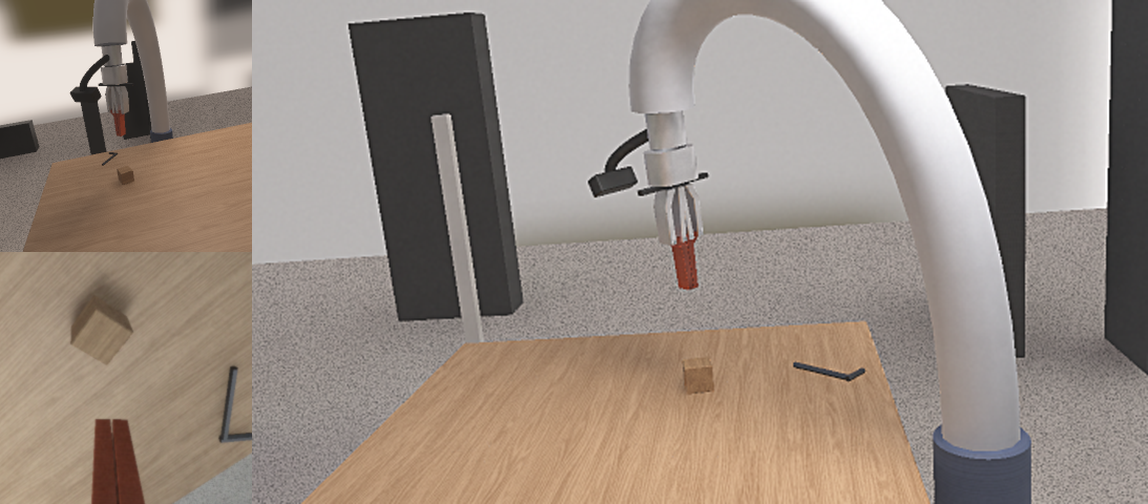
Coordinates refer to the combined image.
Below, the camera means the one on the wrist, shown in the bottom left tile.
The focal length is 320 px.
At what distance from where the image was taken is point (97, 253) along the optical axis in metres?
0.224

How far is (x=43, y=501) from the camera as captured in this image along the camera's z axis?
36.3 cm

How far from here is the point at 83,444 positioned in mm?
326

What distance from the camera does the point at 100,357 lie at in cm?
23.5
